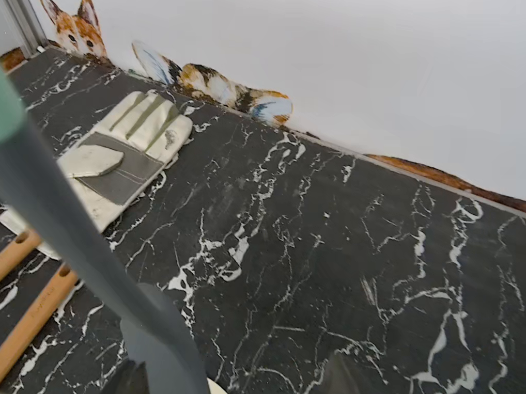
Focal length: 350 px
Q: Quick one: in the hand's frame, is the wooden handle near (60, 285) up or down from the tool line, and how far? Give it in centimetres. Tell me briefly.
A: It's 14.5 cm down in the gripper's frame.
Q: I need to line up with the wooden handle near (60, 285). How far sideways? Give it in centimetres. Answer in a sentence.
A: The side offset from the fingertips to the wooden handle near (60, 285) works out to 17.0 cm to the left.
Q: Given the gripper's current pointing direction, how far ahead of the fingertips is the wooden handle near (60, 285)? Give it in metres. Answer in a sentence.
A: The gripper's remaining advance to be level with the wooden handle near (60, 285) is 0.190 m.
